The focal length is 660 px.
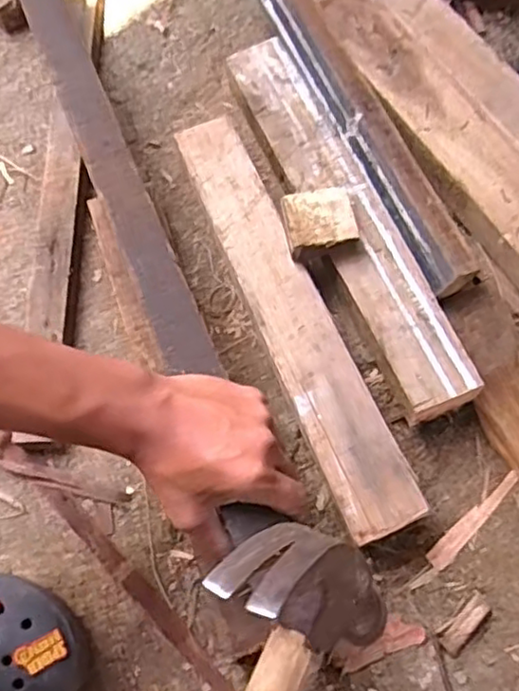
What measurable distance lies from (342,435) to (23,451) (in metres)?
0.258

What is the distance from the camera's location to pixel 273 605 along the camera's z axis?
0.264m

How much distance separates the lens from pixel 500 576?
518 millimetres

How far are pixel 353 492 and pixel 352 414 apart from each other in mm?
59

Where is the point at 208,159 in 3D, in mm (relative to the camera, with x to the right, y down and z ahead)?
(-46, -167, 597)

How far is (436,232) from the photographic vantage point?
1.790ft

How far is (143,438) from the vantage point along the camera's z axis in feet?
1.296

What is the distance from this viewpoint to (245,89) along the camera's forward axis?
631 mm

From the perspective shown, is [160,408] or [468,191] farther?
[468,191]

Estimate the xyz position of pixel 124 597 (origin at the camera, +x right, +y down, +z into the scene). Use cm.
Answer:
(-10.2, 19.1, 50.3)

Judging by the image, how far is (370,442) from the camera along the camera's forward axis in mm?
500

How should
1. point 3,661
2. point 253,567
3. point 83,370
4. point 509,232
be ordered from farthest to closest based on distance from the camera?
point 509,232 > point 3,661 > point 83,370 > point 253,567

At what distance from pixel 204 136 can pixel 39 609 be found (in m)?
0.414

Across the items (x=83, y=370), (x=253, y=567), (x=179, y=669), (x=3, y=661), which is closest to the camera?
(x=253, y=567)

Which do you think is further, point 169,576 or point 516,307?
point 516,307

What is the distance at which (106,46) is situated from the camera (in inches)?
27.63

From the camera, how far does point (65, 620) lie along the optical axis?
46.6cm

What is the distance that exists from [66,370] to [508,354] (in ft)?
1.182

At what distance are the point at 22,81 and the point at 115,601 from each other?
1.697ft

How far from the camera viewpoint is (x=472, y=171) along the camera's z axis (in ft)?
1.939

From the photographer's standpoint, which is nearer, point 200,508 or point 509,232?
point 200,508

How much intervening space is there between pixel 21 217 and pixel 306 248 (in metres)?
0.277

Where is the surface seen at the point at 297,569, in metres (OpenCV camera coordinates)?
(0.016, 0.095, 0.281)
